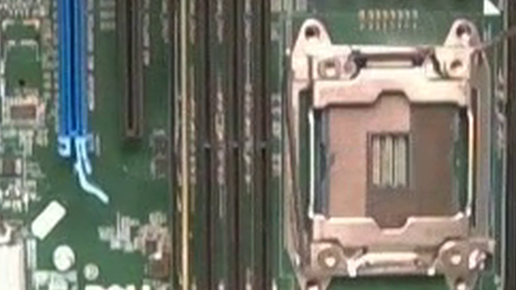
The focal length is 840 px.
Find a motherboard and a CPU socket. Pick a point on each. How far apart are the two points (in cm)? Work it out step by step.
Motherboard: pixel (248, 101), depth ≈ 31.2 cm
CPU socket: pixel (389, 122), depth ≈ 31.1 cm
Offset across the image ≈ 5.3 cm
Depth offset = 31.2 - 31.1 = 0.1 cm
Total distance = √(offset across the image² + depth offset²) = √(5.3² + 0.1²) = 5.3 cm
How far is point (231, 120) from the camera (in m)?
0.311
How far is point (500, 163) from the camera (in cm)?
31.5
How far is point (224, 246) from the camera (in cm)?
31.2
